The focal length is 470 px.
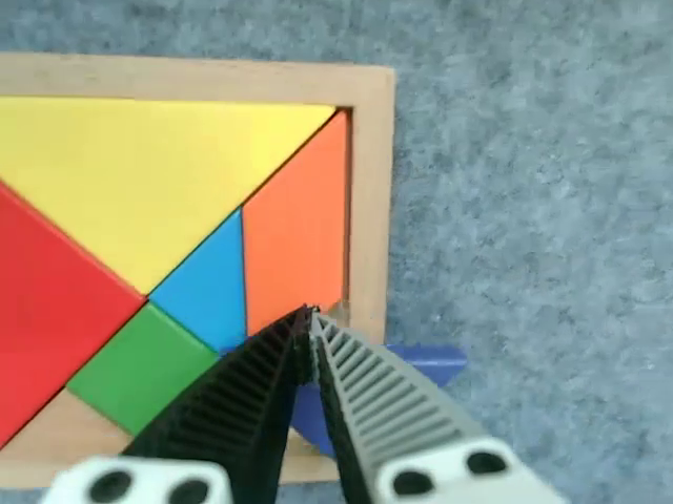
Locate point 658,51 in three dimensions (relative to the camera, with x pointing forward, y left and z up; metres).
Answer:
(0.124, -0.084, 0.053)

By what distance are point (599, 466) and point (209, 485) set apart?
0.14 m

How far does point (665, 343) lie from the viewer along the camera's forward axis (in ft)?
0.48

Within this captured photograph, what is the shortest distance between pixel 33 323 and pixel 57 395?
0.071ft

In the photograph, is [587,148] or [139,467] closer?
[139,467]

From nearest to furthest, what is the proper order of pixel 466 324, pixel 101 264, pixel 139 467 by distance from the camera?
pixel 139 467, pixel 101 264, pixel 466 324

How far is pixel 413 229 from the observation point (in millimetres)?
132

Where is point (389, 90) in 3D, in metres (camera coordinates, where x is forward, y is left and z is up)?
(0.114, -0.013, 0.039)

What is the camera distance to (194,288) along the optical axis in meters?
0.12

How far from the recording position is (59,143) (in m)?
0.11

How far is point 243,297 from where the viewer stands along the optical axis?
12.4 cm

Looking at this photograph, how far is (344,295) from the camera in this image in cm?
12.8

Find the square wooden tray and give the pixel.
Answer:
(370, 189)

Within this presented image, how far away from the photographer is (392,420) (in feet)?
0.28

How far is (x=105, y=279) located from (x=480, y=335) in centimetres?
10.5

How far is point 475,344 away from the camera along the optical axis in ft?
0.47

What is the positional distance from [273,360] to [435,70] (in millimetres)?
82
